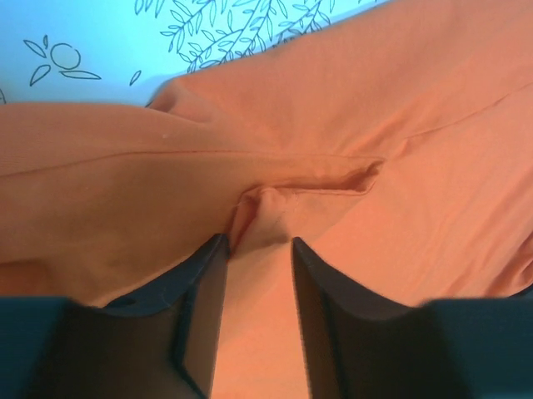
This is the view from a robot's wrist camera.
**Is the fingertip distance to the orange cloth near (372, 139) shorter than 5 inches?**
Yes

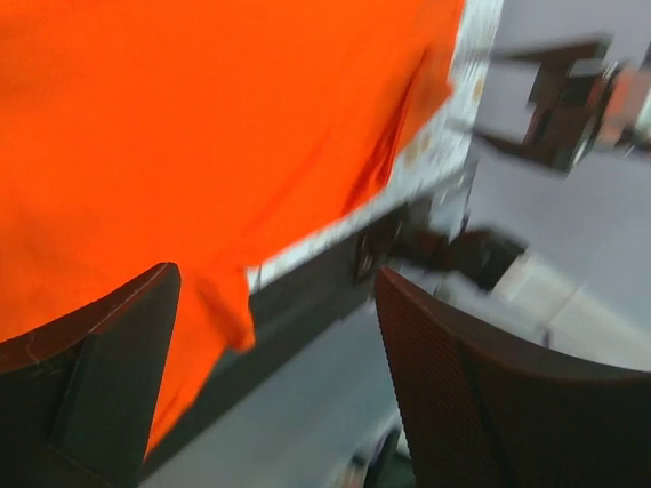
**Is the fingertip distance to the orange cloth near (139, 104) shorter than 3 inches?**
No

